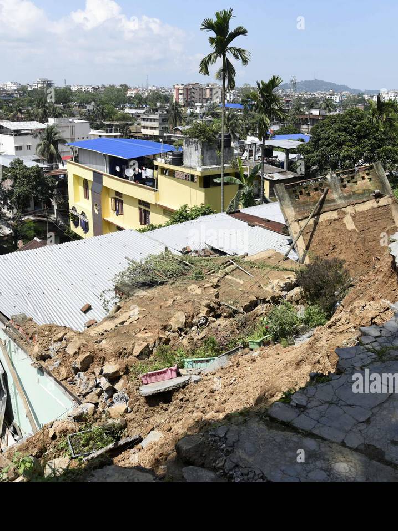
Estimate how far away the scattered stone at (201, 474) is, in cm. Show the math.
Edge pixels: (183, 478), (225, 479)
Physical span ~ 27.7 cm
Span in pixels = sqrt((225 - 183)**2 + (479 - 478)**2) = 42 px
Focal length ~ 470 px
Distance = focal length * physical span / span in pixels = 470 * 27.7 / 42 = 310.0 cm
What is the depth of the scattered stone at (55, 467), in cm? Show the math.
Edge pixels: (44, 469), (70, 463)
Physical span ~ 27.7 cm
Span in pixels = sqrt((70 - 44)**2 + (469 - 463)**2) = 27 px
Distance = focal length * physical span / span in pixels = 470 * 27.7 / 27 = 482.2 cm
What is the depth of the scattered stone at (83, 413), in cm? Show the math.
Edge pixels: (71, 418), (95, 405)
Physical span ~ 33.8 cm
Span in pixels = sqrt((95 - 71)**2 + (418 - 405)**2) = 27 px
Distance = focal length * physical span / span in pixels = 470 * 33.8 / 27 = 588.4 cm
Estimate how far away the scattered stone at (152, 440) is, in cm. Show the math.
Edge pixels: (142, 448), (160, 431)
Physical span ~ 23.5 cm
Span in pixels = sqrt((160 - 142)**2 + (448 - 431)**2) = 25 px
Distance = focal length * physical span / span in pixels = 470 * 23.5 / 25 = 441.8 cm
